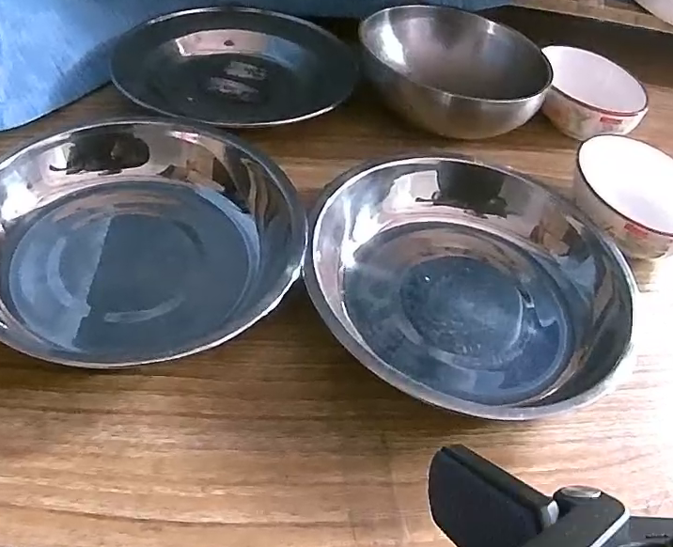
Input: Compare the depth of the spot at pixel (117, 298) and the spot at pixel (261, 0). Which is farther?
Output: Farther: the spot at pixel (261, 0)
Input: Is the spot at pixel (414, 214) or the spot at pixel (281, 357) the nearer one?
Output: The spot at pixel (281, 357) is closer.
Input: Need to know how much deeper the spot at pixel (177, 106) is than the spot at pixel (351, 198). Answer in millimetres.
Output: Something like 75 mm.
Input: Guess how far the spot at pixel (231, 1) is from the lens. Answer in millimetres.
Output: I'd estimate 470 mm.
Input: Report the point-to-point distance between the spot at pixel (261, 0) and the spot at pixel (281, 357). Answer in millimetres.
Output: Looks like 284 mm.
